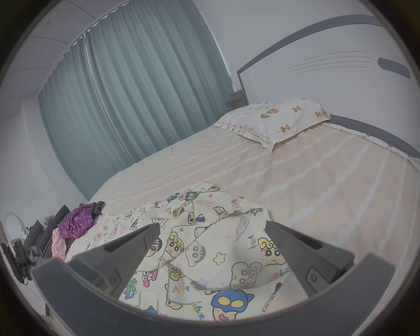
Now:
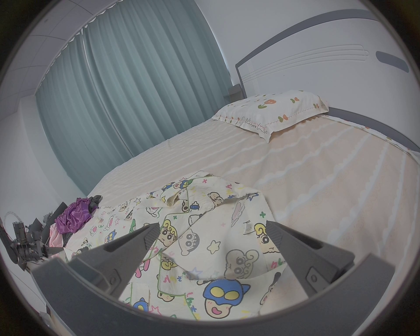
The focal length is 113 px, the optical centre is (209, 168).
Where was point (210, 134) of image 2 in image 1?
[213, 142]
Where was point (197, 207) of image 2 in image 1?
[203, 220]
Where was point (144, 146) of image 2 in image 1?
[145, 151]
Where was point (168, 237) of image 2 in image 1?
[176, 249]
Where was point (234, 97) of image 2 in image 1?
[236, 103]
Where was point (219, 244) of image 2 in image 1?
[225, 255]
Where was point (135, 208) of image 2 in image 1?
[141, 217]
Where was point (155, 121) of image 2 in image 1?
[158, 126]
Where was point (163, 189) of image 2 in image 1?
[168, 200]
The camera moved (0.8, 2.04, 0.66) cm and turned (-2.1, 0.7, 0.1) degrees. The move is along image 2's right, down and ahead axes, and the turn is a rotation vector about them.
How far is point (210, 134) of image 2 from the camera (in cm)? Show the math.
Same point in image 1: (213, 142)
Lens distortion: small
Without the rotation = (213, 142) rotated by (2.1, -0.7, -0.1) degrees = (212, 138)
Disparity in y = 138 - 134 = 4 px, too small to triangulate
Depth ≈ 63.4 cm
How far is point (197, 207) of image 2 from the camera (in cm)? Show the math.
Same point in image 1: (203, 220)
Lens distortion: small
Without the rotation = (203, 220) rotated by (2.1, -0.7, -0.1) degrees = (202, 215)
Disparity in y = 215 - 207 = 8 px, too small to triangulate
Depth ≈ 21.9 cm
